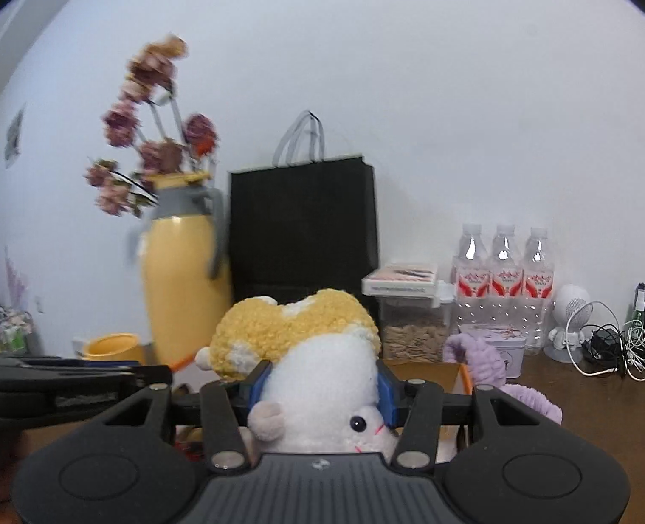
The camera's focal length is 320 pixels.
Point column 499, row 334 and point column 385, row 258: how much farther off is the second one? Round it.
16 cm
How far is point column 385, row 258 to point column 497, row 205? Round it.
23 cm
How far does the camera sit from point column 407, row 88? Round it.
51 cm
